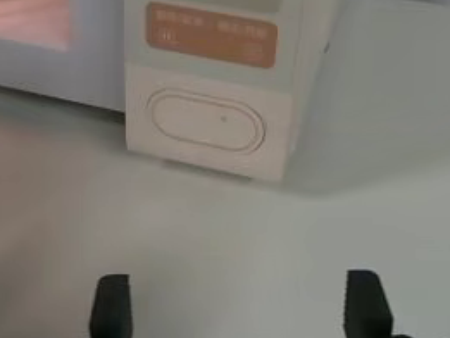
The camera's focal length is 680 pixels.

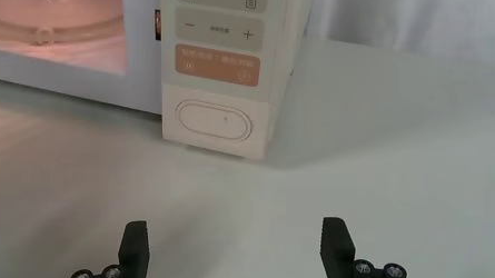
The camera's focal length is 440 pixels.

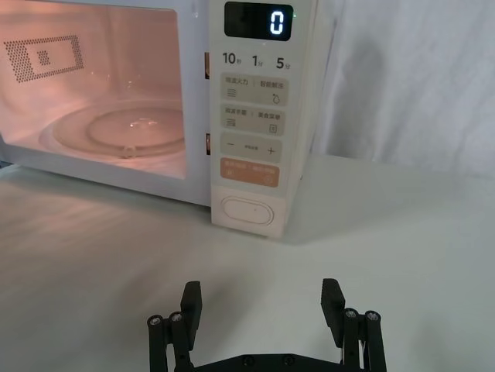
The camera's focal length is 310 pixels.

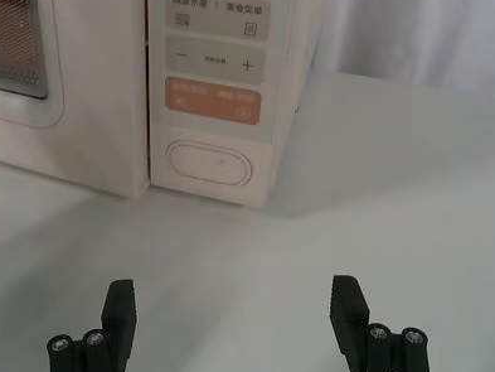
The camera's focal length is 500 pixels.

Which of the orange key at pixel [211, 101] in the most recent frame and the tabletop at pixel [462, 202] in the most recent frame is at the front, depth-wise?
Pretty sure it's the orange key.
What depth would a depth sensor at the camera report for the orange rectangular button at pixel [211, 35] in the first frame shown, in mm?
It's about 295 millimeters away.
